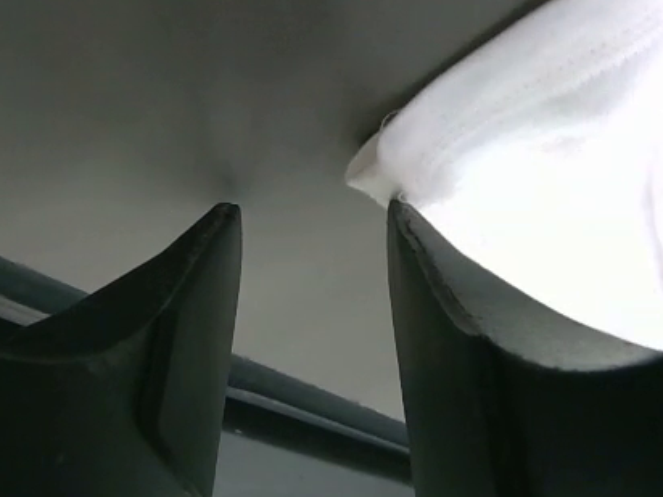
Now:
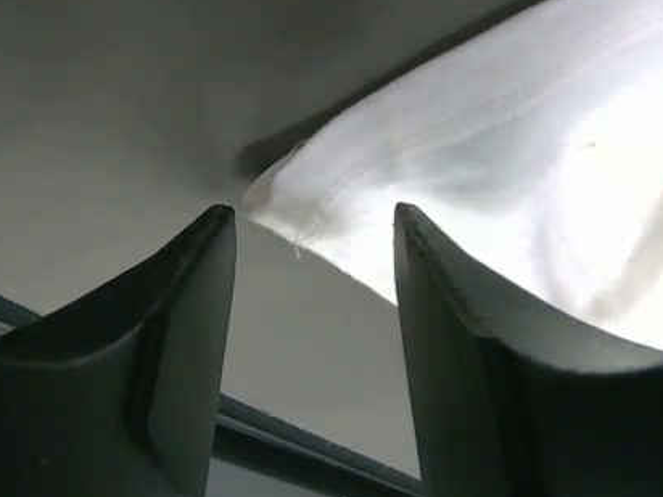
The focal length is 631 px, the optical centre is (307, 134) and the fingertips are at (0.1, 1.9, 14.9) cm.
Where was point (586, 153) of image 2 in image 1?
out of view
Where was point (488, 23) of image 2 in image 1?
out of view
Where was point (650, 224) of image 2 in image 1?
out of view
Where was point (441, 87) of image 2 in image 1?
[550, 35]
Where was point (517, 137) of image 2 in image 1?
[627, 82]
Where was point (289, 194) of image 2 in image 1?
[389, 160]
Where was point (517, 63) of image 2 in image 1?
[631, 3]
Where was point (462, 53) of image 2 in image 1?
out of view
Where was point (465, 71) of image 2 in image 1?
[578, 14]
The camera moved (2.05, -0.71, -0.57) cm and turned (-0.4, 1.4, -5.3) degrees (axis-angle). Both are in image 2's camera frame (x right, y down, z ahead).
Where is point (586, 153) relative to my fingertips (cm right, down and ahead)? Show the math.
In image 1: out of view, so can't triangulate
Estimated depth ≈ 16.3 cm
Right of the camera = (x - centre x) × depth / focal length = (586 - 307) × 16.3 / 631 = 7.2 cm
Down from the camera = (y - centre y) × depth / focal length = (153 - 134) × 16.3 / 631 = 0.5 cm
From the fingertips = (right, down, depth) - fingertips = (7.2, 0.5, 16.3) - (0.1, 1.9, 14.9) = (7.1, -1.4, 1.4) cm
Would closing now pinch that exact spot? no
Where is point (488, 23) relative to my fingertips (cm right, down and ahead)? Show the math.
In image 1: out of view, so can't triangulate
Estimated depth ≈ 13.1 cm
Right of the camera = (x - centre x) × depth / focal length = (488 - 307) × 13.1 / 631 = 3.8 cm
Down from the camera = (y - centre y) × depth / focal length = (23 - 134) × 13.1 / 631 = -2.3 cm
From the fingertips = (right, down, depth) - fingertips = (3.8, -2.3, 13.1) - (0.1, 1.9, 14.9) = (3.7, -4.2, -1.8) cm
Would closing now pinch that exact spot? no
